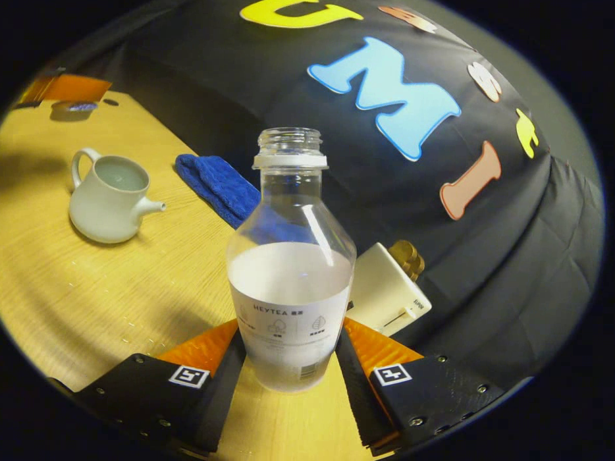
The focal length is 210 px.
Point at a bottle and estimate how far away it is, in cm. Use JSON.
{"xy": [291, 254], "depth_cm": 7.6}
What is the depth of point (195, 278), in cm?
21.3
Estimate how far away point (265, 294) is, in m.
0.073
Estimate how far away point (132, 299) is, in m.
0.133
